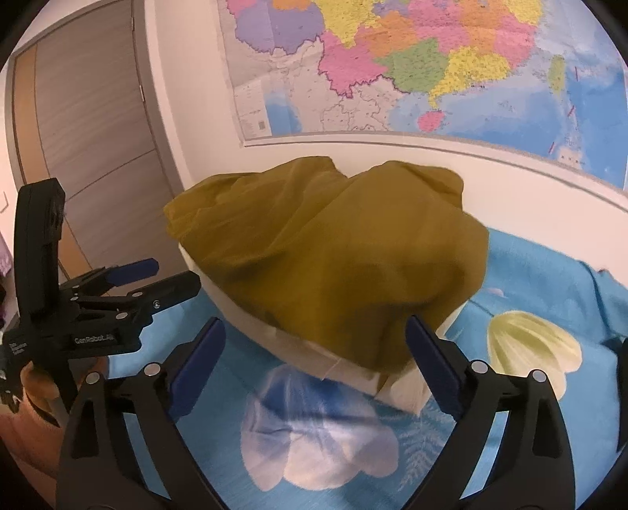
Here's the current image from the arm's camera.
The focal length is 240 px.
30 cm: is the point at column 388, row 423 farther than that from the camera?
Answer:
nope
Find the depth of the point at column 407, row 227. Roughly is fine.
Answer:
16 cm
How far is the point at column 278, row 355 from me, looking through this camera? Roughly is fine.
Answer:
19 cm
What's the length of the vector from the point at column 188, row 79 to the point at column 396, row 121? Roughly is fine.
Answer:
73 cm
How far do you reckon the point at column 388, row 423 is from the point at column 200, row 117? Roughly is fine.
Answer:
89 cm
